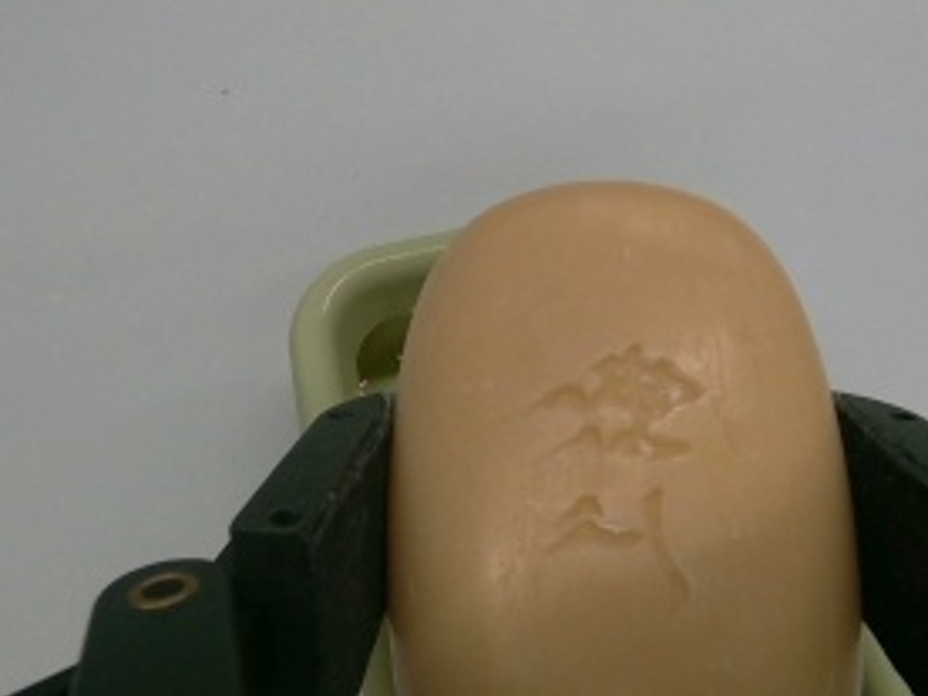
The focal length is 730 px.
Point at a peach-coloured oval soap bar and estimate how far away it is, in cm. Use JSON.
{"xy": [627, 613], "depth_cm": 7.3}
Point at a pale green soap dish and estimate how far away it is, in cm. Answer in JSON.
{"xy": [358, 300], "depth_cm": 14.2}
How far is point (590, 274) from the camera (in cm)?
8.6
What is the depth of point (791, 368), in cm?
8.5
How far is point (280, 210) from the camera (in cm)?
18.8
